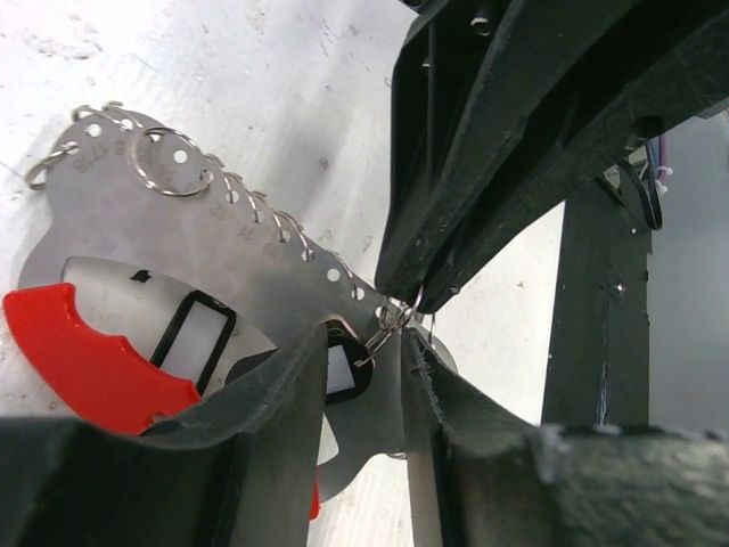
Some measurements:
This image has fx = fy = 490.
Give an estimate of the distance between the point at (391, 51) and the point at (98, 174).
[A] 99 millimeters
[B] 140 millimeters
[C] 70 millimeters
[D] 198 millimeters
Answer: [D] 198 millimeters
Find the distance between the point at (98, 174) and the camera.
[A] 233 millimeters
[B] 154 millimeters
Answer: [B] 154 millimeters
The point at (521, 398) — depth?
[A] 2749 millimeters
[B] 1304 millimeters
[C] 293 millimeters
[D] 618 millimeters
Answer: [C] 293 millimeters
